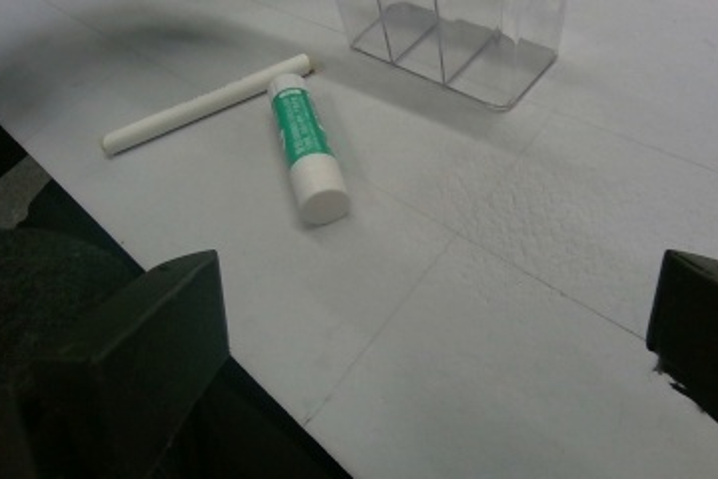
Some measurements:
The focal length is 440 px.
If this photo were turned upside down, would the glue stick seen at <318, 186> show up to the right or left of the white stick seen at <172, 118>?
left

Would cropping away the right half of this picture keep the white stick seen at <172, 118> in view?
yes

